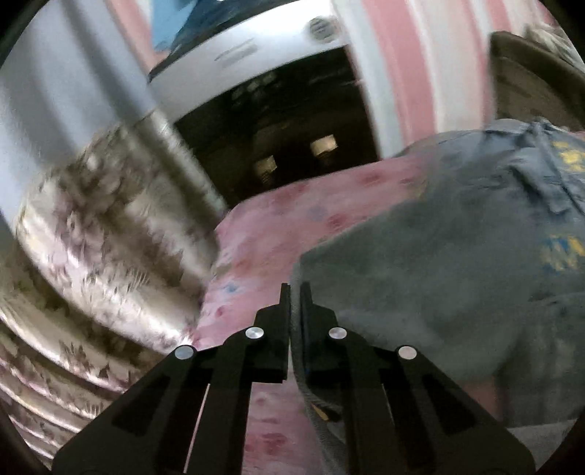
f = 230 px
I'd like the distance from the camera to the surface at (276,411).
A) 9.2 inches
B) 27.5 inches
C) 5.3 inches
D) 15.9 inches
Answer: C) 5.3 inches
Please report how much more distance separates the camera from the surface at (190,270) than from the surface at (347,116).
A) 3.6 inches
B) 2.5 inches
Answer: A) 3.6 inches
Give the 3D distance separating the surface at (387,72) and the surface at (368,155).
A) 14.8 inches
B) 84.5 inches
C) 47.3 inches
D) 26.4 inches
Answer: A) 14.8 inches
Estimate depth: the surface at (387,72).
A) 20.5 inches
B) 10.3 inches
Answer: A) 20.5 inches
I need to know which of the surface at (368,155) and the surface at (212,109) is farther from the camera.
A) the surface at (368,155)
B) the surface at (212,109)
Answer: A) the surface at (368,155)
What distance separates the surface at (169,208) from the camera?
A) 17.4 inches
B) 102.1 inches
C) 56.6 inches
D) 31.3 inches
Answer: A) 17.4 inches
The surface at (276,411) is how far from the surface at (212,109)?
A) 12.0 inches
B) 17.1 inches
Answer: B) 17.1 inches
